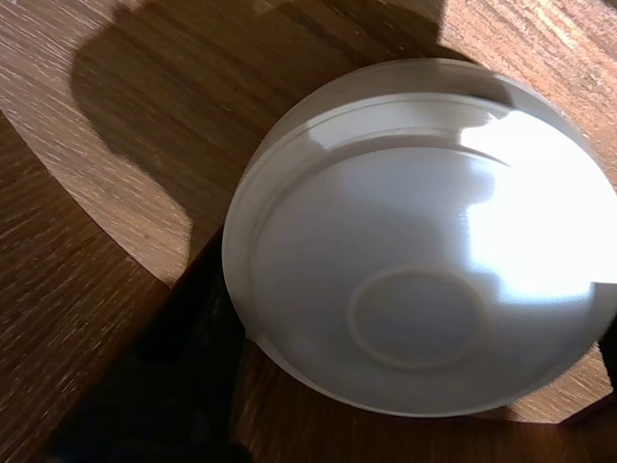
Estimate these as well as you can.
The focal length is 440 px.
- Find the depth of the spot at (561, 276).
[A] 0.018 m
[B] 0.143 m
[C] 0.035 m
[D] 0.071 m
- [D]
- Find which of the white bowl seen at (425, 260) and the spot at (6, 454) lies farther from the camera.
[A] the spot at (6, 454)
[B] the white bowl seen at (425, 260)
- [A]
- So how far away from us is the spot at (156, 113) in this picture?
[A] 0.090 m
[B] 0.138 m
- [B]
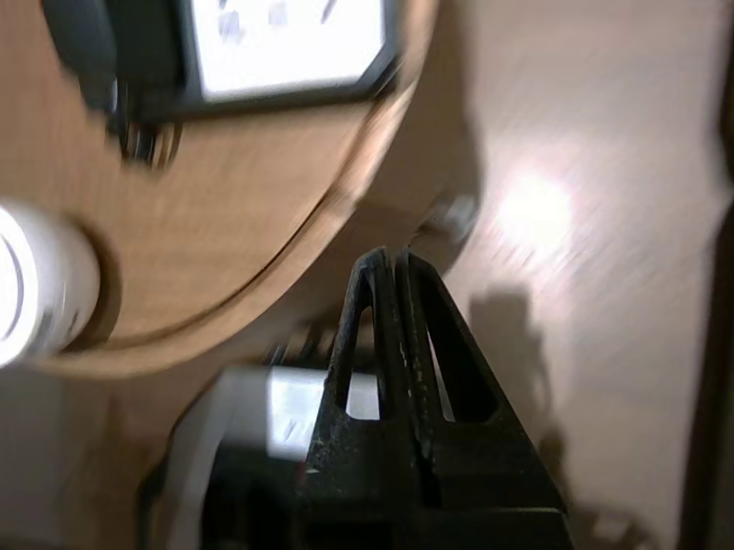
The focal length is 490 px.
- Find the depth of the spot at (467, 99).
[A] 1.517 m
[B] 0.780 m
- [B]
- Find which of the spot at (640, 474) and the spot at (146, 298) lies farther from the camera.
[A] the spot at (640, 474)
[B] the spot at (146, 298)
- [A]
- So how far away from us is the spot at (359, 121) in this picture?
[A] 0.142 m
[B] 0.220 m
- [B]
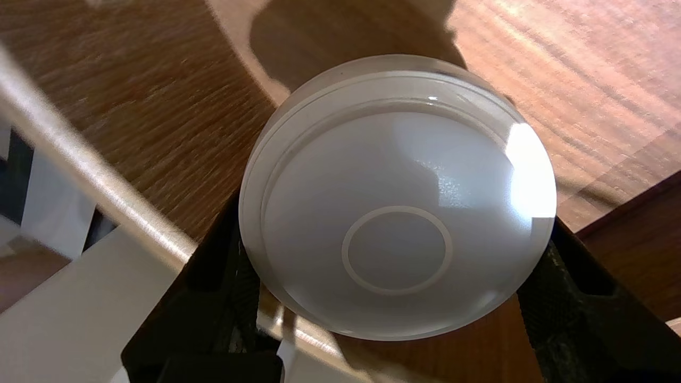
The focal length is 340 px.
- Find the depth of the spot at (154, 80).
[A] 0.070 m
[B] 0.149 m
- [B]
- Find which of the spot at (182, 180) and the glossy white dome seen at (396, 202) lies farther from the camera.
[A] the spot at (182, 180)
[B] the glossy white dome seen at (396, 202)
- [A]
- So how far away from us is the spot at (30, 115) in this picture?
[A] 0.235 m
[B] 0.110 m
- [B]
